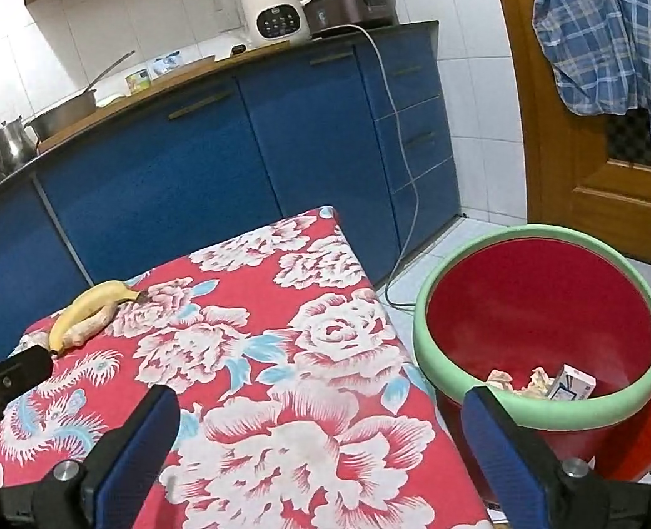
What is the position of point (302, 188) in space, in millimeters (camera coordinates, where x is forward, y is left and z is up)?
(947, 56, 190)

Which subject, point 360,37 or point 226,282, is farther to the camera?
point 360,37

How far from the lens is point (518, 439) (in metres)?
0.08

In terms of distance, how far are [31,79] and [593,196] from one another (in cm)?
177.1

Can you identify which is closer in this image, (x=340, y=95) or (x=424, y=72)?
(x=340, y=95)

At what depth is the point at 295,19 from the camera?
2.945 feet

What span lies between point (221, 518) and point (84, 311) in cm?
37.9

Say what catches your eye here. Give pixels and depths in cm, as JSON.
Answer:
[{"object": "small carton", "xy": [574, 384], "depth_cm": 36.9}, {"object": "red bin", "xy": [539, 308], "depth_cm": 40.9}]

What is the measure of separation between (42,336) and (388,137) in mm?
1013

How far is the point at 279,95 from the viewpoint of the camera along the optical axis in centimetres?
83.6

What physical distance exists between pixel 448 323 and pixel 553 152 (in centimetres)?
96.8

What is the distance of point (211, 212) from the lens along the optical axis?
2.640 feet

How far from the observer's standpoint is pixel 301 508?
189 mm

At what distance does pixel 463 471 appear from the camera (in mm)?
184

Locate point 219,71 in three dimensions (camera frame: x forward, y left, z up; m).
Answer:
(0.723, 0.223, 0.412)

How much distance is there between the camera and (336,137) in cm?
97.7

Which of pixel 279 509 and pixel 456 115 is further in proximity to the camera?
pixel 456 115

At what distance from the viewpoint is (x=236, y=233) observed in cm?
85.7
